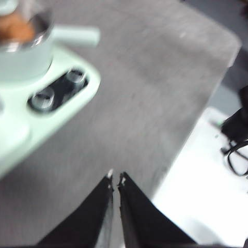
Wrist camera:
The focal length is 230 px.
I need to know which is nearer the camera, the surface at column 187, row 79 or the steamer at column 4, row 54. the steamer at column 4, row 54
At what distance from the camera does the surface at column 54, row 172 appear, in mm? 397 millimetres
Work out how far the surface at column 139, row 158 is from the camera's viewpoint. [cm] 46 centimetres
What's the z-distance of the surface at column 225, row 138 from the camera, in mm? 580 millimetres
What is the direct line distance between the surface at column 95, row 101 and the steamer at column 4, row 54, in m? 0.21 metres
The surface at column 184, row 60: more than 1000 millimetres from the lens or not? no
